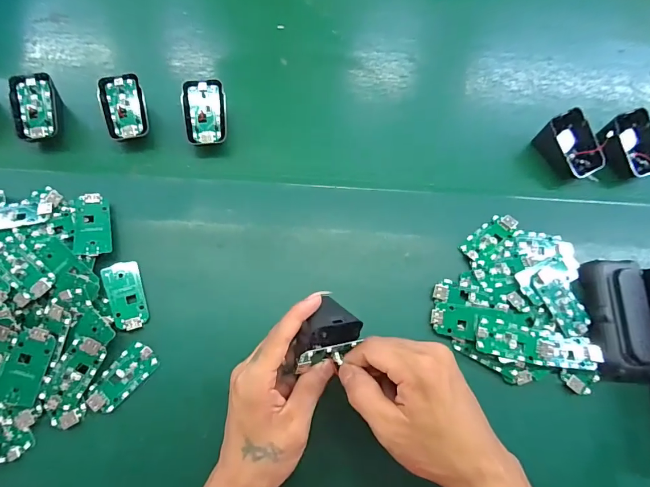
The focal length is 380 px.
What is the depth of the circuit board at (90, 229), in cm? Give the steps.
Edges: (89, 193), (93, 257)
True span ≈ 6.1 cm
Apparent span = √((93 − 89)² + (257 − 193)²) = 64 px
Distance = focal length × true span ÷ apparent span = 380 × 6.1 ÷ 64 = 36.2 cm
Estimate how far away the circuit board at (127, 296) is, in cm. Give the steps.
Edges: (117, 262), (132, 331)
True span ≈ 6.5 cm
Apparent span = √((132 − 117)² + (331 − 262)²) = 71 px
Distance = focal length × true span ÷ apparent span = 380 × 6.5 ÷ 71 = 34.8 cm
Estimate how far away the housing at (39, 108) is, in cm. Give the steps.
Edges: (36, 73), (36, 142)
True span ≈ 7.5 cm
Apparent span = 142 − 73 = 69 px
Distance = focal length × true span ÷ apparent span = 380 × 7.5 ÷ 69 = 41.3 cm
